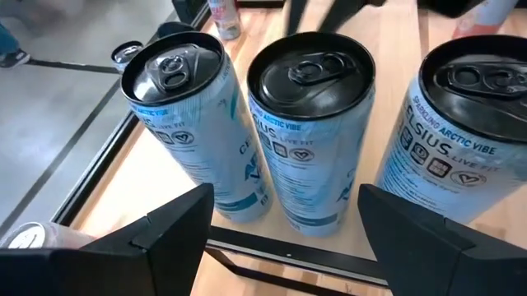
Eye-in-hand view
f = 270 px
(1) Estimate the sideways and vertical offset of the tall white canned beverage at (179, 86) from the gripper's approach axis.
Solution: To line the gripper up with the tall white canned beverage at (179, 86) in its own frame, it should move 5.1 cm left and 4.1 cm up.
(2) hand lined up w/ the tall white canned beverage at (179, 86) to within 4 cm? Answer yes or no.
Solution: no
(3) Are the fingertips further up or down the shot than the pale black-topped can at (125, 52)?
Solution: In the shot, the fingertips appear further down.
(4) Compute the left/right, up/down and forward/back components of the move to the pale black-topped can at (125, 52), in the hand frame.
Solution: 23.2 cm left, 5.9 cm up and 34.8 cm forward, gripper frame.
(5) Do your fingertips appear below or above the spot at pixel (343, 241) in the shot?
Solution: In the shot, the fingertips are above the spot at pixel (343, 241).
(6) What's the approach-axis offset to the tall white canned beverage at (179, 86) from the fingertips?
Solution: 3.3 cm more.
